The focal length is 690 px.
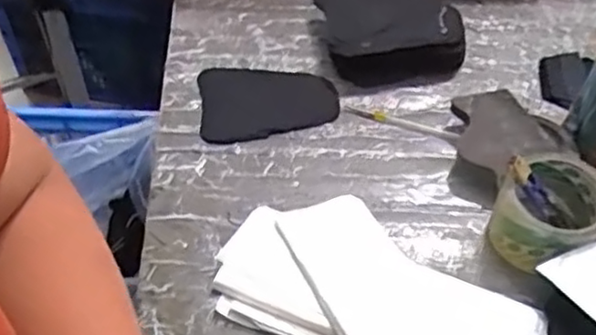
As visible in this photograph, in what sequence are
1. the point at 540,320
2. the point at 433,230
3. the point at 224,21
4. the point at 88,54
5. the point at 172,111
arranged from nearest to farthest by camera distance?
the point at 540,320, the point at 433,230, the point at 172,111, the point at 224,21, the point at 88,54

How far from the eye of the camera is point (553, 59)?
0.791m

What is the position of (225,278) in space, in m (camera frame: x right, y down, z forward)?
(-0.062, 0.095, 0.589)

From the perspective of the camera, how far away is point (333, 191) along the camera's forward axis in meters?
0.675

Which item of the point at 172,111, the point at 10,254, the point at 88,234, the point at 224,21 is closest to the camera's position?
the point at 10,254

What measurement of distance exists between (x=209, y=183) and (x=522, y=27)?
0.428m

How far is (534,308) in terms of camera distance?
0.586 meters

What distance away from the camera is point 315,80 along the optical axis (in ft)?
2.511

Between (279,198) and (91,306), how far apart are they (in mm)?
310

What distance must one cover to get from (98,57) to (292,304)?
1250 millimetres

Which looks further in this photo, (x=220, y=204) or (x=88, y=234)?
(x=220, y=204)

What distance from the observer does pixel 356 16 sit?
805 mm

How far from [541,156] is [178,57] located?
1.320 ft

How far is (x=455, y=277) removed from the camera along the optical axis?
1.987 feet

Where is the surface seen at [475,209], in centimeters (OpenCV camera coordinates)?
(16.7, 4.0, 65.9)

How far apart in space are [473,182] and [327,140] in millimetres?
150

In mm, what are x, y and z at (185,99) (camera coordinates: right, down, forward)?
(-121, -73, 740)

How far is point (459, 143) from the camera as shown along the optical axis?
2.312 ft

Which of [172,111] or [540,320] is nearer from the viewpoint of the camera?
[540,320]

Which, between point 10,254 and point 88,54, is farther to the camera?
point 88,54

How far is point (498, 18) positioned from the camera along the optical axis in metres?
0.839

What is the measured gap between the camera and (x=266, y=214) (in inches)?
24.83

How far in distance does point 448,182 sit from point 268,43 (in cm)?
26.8
